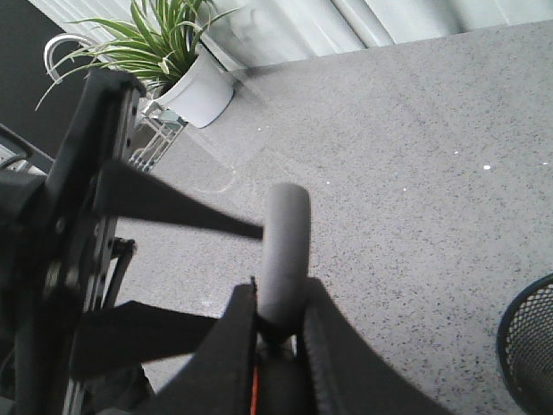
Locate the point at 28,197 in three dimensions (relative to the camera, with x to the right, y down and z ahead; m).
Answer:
(-0.090, -0.004, 0.161)

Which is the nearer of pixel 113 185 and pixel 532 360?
pixel 113 185

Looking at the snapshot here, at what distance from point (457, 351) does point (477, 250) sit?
3.61 inches

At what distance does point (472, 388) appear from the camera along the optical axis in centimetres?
33.2

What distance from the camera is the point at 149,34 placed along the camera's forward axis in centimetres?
94.7

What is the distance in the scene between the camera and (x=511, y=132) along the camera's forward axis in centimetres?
44.5

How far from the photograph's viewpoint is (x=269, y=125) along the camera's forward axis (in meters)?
0.848

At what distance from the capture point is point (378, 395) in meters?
0.066

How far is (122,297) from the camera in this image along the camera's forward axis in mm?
842

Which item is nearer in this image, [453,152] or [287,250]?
[287,250]

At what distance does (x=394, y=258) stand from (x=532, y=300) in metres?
0.200

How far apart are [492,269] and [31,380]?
13.54 inches

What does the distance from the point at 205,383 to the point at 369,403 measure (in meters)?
0.026

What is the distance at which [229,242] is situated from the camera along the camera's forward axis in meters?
0.691

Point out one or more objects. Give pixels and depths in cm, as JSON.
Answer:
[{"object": "potted plant", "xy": [182, 67], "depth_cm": 100.2}, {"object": "scissors", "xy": [284, 241], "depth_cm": 9.5}]

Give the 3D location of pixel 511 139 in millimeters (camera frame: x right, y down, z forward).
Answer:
(235, -68, 440)

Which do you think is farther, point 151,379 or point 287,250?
point 151,379

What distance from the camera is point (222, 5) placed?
0.950m
